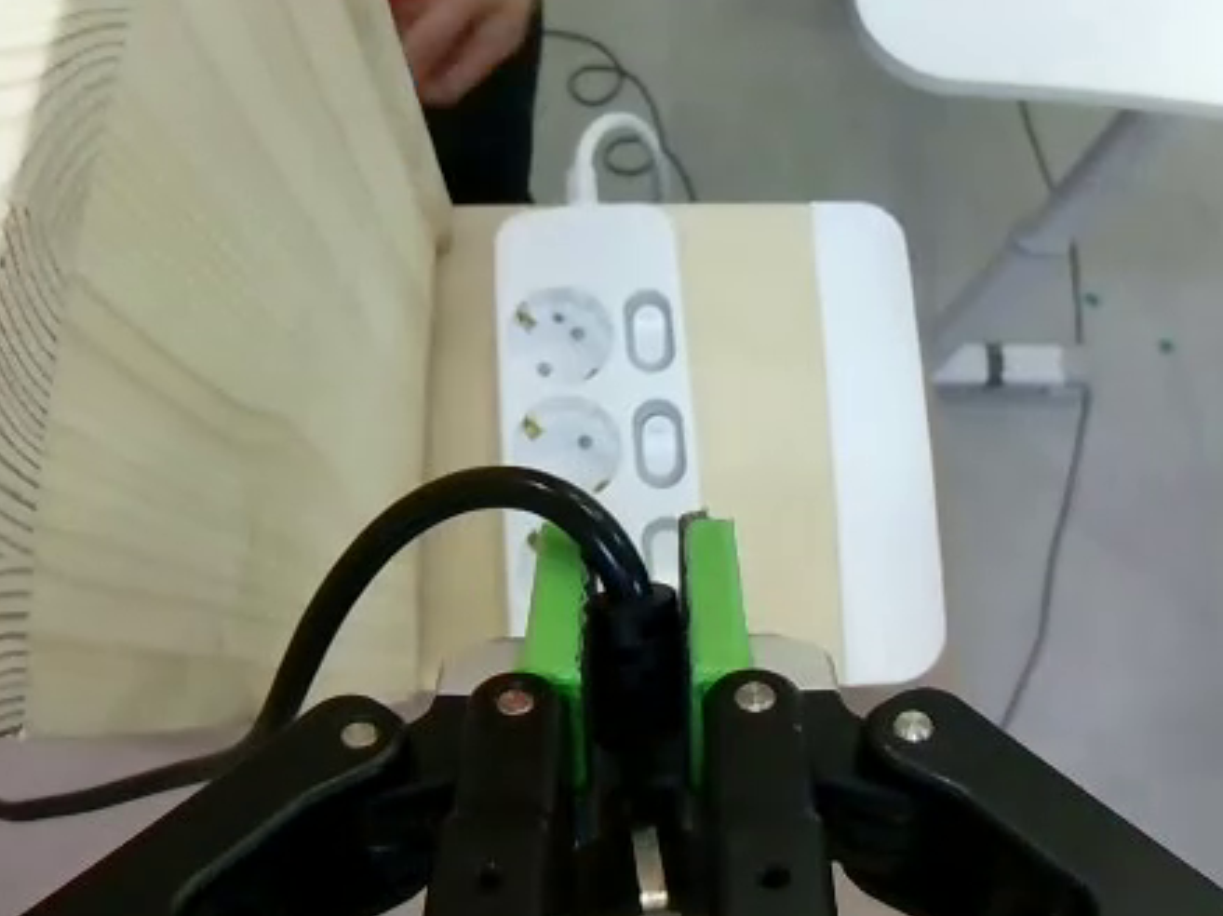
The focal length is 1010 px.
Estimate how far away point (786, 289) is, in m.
0.415
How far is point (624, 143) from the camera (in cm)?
150.5
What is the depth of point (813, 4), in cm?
160.5
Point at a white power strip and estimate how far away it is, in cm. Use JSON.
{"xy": [593, 344], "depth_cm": 36.9}
